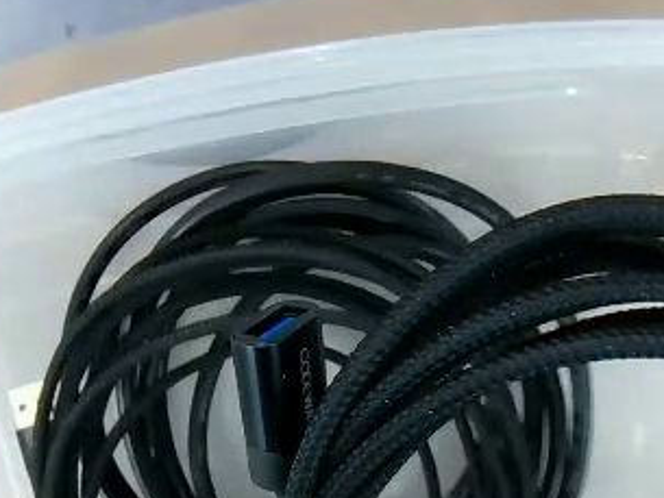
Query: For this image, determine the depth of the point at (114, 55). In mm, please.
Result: About 278 millimeters from the camera.
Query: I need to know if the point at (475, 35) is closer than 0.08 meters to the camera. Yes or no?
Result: No.
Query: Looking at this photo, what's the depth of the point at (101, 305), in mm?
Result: 224 millimeters or so.
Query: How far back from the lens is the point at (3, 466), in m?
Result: About 0.281 meters.
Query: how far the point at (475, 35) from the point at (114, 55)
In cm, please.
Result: That's roughly 16.1 centimeters.
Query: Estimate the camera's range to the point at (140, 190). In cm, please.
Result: Roughly 26.1 centimeters from the viewpoint.
